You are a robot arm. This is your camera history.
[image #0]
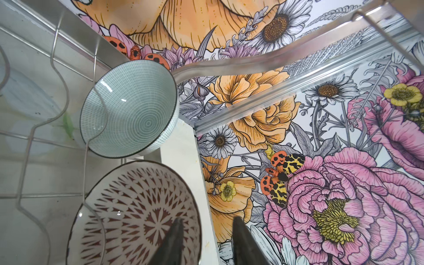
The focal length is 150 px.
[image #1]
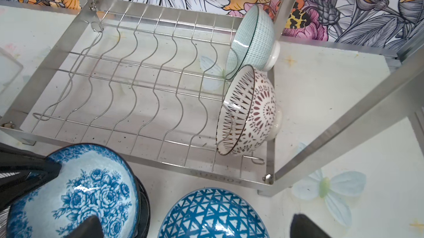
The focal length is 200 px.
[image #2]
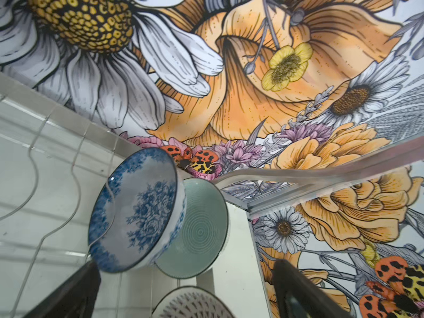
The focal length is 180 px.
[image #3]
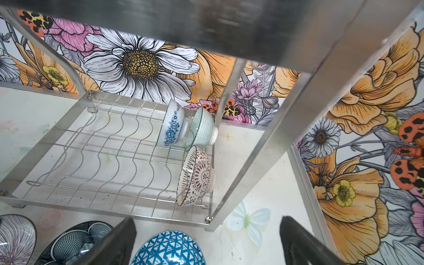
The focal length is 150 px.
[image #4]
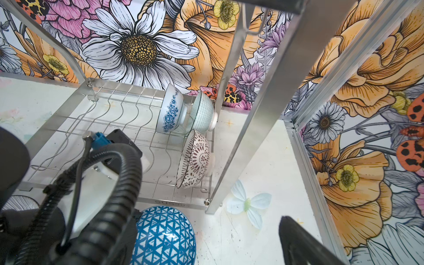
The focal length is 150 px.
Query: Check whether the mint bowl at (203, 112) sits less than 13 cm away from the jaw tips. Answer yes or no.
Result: no
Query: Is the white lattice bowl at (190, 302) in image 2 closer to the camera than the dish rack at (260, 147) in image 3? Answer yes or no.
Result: no
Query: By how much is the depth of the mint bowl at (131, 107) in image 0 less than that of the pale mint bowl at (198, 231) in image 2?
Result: 2.9 cm
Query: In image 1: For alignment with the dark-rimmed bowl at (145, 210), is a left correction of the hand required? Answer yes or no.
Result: yes
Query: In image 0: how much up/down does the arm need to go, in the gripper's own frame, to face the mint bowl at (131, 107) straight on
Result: up by 3.9 cm
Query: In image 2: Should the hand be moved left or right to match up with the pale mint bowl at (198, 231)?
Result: right
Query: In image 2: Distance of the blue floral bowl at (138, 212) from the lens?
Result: 20.6 cm
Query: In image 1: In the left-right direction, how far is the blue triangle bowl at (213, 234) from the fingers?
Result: right by 2.3 cm
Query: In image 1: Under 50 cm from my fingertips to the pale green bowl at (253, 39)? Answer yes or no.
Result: yes
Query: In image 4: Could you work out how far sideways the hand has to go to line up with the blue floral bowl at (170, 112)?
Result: left by 7.8 cm
